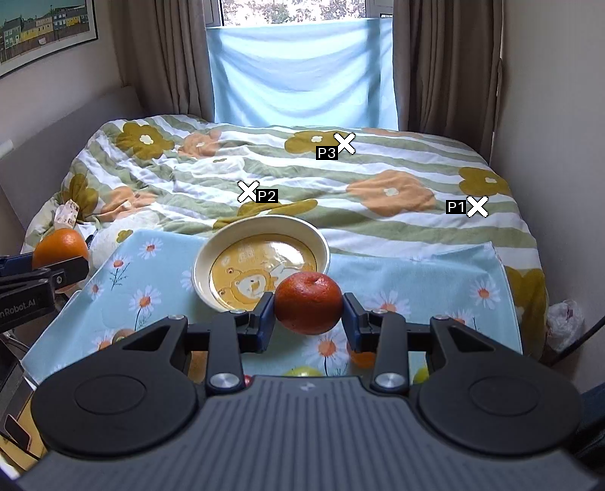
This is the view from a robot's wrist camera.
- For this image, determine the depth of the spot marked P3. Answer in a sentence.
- The depth is 114.2 cm.
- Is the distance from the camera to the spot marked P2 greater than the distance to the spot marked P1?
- yes
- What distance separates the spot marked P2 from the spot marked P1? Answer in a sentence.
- It's about 76.8 cm.
